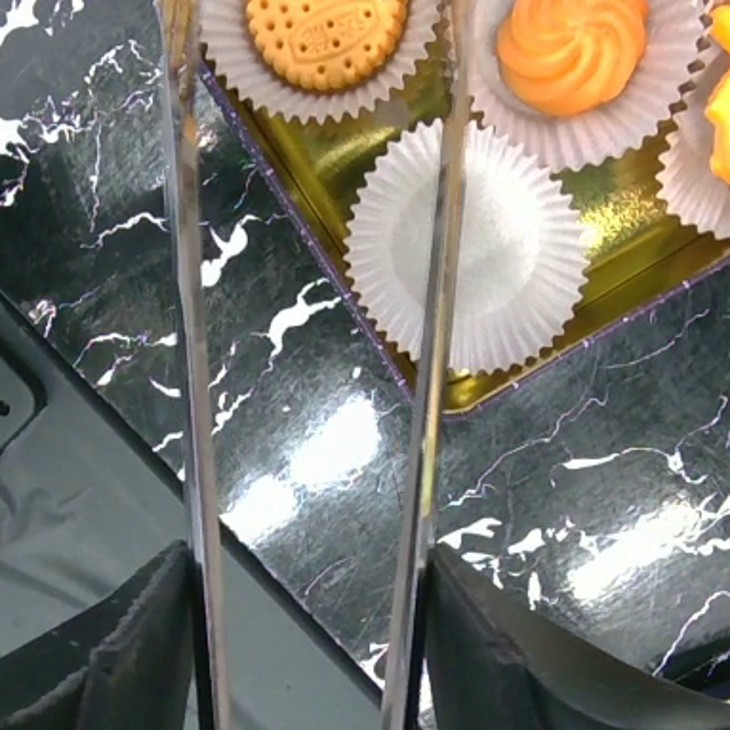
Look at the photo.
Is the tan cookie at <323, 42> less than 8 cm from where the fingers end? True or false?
false
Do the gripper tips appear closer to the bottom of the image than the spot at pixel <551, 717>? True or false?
false
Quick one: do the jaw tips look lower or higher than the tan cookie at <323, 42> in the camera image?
lower
